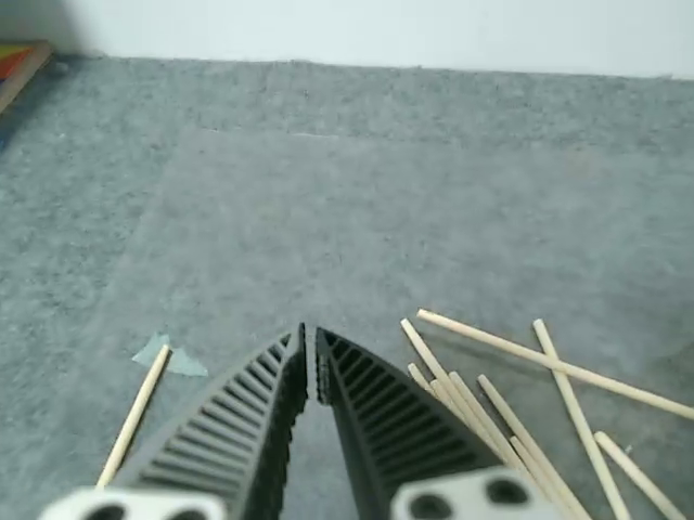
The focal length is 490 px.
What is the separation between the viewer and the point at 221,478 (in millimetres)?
80

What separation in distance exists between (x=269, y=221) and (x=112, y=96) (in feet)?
0.682

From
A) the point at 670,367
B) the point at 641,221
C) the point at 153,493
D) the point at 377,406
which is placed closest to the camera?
the point at 153,493

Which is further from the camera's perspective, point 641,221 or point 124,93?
point 124,93

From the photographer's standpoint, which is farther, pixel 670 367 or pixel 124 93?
pixel 124 93

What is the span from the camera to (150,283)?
30.2 centimetres

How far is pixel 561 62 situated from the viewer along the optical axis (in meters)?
0.431

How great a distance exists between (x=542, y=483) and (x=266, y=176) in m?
0.259

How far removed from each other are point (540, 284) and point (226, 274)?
193 mm

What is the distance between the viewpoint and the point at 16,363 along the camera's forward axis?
0.887 ft

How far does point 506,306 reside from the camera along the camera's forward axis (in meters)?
0.289

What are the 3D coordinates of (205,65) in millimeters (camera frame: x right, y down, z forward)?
(-128, -179, 450)

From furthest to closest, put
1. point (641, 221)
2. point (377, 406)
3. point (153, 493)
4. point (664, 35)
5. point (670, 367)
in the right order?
point (664, 35), point (641, 221), point (670, 367), point (377, 406), point (153, 493)

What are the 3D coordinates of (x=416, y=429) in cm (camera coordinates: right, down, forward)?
(1.3, 3.1, 9.1)

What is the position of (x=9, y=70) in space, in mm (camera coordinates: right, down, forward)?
(-289, -163, 419)

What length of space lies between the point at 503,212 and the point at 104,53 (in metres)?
0.392

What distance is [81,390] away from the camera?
0.856ft

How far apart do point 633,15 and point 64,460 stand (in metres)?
0.500

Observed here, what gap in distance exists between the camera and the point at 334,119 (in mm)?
399

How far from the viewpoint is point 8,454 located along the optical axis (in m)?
0.241

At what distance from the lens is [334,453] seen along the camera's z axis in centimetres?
23.9

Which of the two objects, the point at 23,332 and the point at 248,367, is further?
the point at 23,332

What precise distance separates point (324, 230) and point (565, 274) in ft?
0.505
